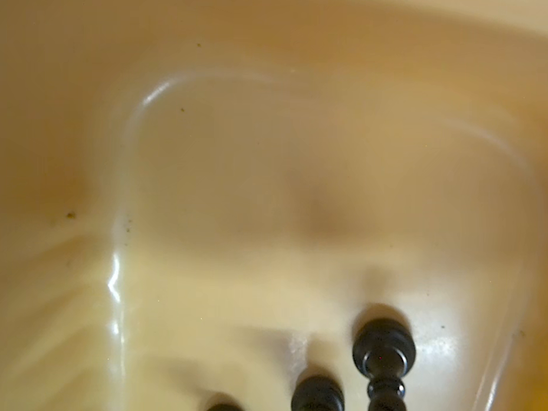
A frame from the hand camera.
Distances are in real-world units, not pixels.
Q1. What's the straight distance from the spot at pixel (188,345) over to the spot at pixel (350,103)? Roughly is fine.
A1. 92 millimetres

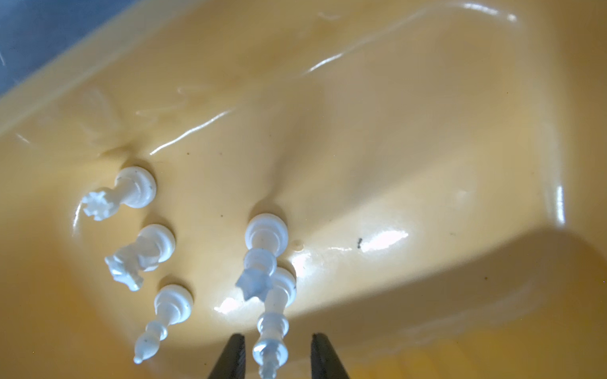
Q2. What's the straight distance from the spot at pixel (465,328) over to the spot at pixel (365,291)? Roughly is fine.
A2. 50 millimetres

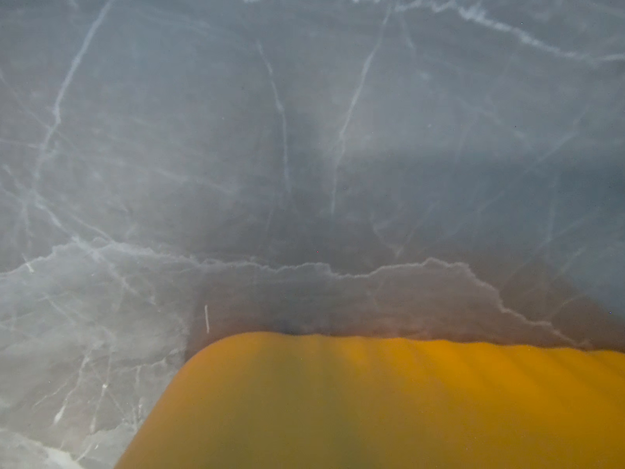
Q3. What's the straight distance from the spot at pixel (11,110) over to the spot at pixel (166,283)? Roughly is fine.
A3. 74 millimetres

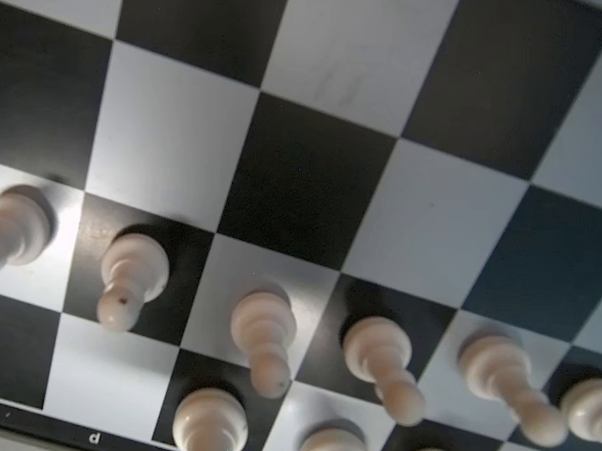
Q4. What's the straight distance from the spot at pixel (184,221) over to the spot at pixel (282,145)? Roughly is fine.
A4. 28 millimetres

